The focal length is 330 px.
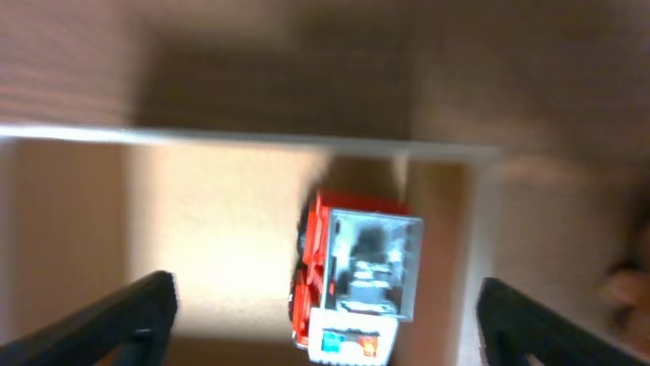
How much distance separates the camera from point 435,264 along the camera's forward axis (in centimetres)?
22.6

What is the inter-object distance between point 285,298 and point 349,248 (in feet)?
0.333

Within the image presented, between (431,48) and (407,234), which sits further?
(431,48)

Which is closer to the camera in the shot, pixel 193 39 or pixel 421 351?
pixel 193 39

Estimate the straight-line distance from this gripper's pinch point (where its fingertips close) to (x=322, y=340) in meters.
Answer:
0.068

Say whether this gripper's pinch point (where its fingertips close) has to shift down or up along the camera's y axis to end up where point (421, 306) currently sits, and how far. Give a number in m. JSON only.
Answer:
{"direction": "down", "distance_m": 0.053}

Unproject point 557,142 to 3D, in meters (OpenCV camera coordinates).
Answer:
(0.157, -0.026, 0.218)

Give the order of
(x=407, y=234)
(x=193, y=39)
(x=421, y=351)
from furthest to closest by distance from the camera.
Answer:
(x=421, y=351), (x=193, y=39), (x=407, y=234)

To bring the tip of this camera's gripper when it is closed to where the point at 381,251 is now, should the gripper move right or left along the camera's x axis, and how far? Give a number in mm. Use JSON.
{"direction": "right", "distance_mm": 27}

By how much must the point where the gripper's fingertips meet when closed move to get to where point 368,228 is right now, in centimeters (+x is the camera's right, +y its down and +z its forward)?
(2.1, -1.4, 5.1)

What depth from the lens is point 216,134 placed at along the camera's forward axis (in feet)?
0.700

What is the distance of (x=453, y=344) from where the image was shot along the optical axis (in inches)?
9.18

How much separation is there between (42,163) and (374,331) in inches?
9.12

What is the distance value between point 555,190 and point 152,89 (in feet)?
0.899

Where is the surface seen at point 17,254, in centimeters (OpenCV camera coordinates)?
(-20.6, 4.9, 22.1)

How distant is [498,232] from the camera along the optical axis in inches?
8.83

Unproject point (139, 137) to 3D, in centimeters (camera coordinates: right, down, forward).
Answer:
(-11.8, -2.8, 21.2)

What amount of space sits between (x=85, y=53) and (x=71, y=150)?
63 millimetres

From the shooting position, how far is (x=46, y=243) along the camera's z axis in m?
0.220

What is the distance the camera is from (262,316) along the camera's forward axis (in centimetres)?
22.8

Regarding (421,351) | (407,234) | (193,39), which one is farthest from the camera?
(421,351)

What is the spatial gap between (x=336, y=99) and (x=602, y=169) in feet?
0.609

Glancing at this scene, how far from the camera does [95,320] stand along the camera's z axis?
0.067m

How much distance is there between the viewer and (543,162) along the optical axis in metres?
0.219

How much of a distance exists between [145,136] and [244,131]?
64 millimetres

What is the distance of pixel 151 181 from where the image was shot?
217mm

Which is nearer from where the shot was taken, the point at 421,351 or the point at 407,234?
the point at 407,234
